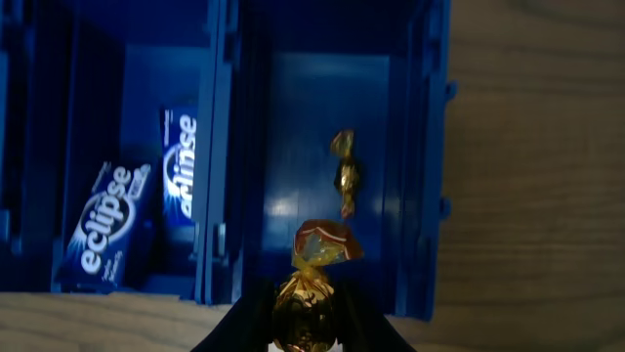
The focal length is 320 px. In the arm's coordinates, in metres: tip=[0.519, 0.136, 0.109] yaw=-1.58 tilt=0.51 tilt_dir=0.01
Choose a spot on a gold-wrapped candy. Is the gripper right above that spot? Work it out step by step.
Gold-wrapped candy: at (342, 146)
Going straight down, the gripper lands at: (311, 277)
Error right in the image: about 0.016 m
Error up in the image: about 0.055 m
Image right, in the arm's axes = (cos(yaw), sin(yaw)) = (cos(-1.58), sin(-1.58)) = (-0.009, -1.000)
Image up, in the arm's axes = (-sin(yaw), cos(yaw)) = (1.000, -0.009)
Move = error right * image right + error up * image up = 0.016 * (-0.009, -1.000) + 0.055 * (1.000, -0.009) = (0.055, -0.016) m
Goal = tip + move = (0.519, 0.136) + (0.055, -0.016) = (0.574, 0.120) m
Distance to move = sqrt(0.055^2 + (-0.016)^2) = 0.057 m
Lined up (within 0.02 m)? 0.057 >= 0.02, so no
